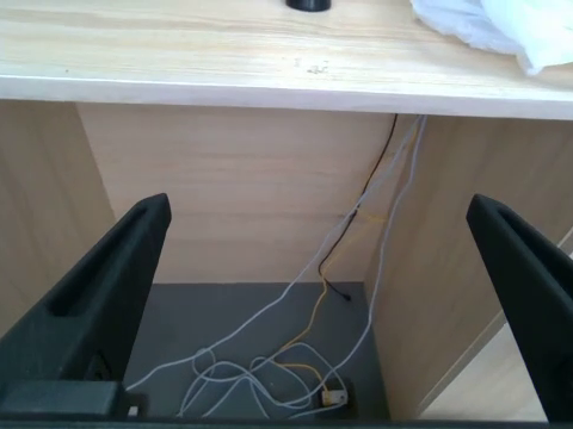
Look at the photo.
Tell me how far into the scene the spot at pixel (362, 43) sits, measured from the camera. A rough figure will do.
It's about 37 cm away.
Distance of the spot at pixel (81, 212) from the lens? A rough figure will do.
Roughly 85 cm from the viewpoint.
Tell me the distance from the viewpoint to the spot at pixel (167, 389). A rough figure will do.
Somewhere near 107 cm.
